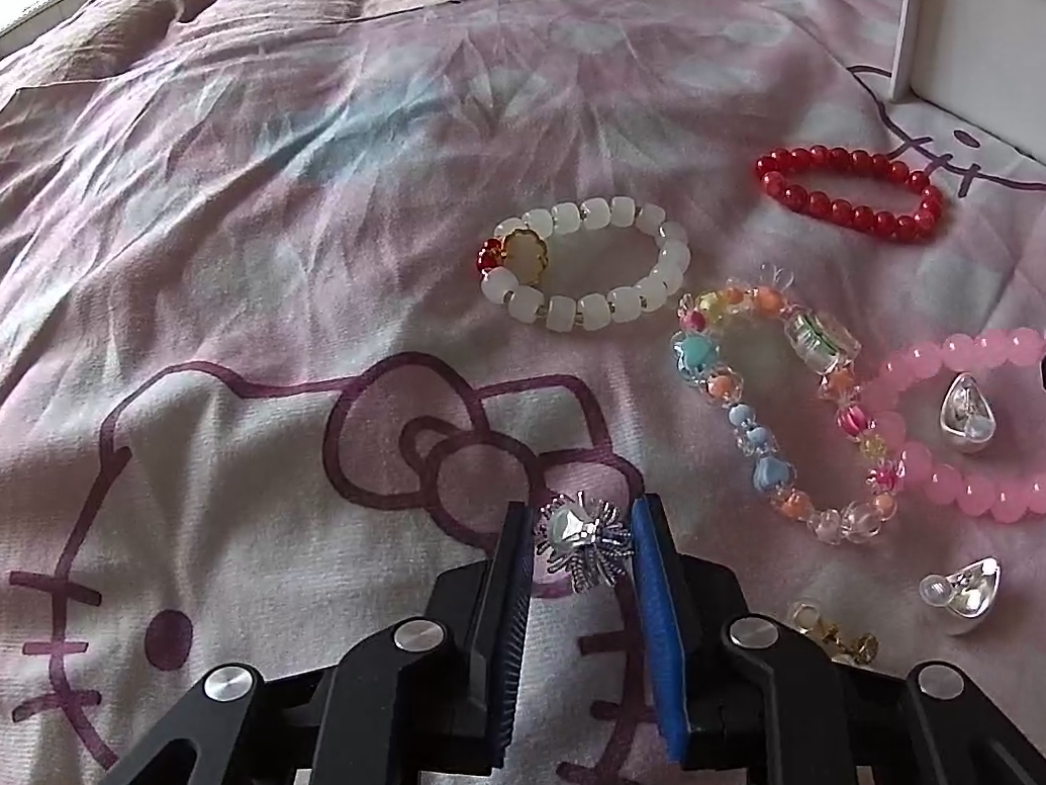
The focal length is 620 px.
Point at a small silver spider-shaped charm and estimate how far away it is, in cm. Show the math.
Position in the image: (585, 539)
Endpoints: (572, 496), (594, 585)
Span in pixels = sqrt((594 - 572)^2 + (585 - 496)^2) = 92 px
Real span ≈ 2.0 cm
Distance = focal length * real span / span in pixels = 620 * 2.0 / 92 = 13.5 cm
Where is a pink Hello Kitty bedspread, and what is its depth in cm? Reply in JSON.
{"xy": [164, 379], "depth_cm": 14.8}
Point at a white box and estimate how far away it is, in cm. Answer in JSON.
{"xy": [1040, 41], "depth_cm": 19.8}
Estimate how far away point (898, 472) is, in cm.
15.7
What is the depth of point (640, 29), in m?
0.307
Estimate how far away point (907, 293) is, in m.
0.199
